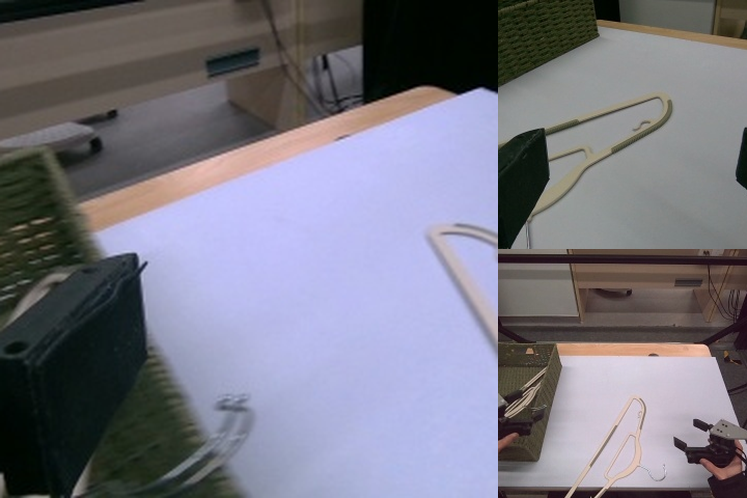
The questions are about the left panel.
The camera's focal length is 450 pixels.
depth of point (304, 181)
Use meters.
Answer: 0.492m.
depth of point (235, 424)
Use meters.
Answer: 0.279m.
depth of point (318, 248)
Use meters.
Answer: 0.405m.
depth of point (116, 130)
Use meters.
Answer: 2.021m.
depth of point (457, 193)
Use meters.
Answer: 0.454m.
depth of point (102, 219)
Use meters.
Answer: 0.497m.
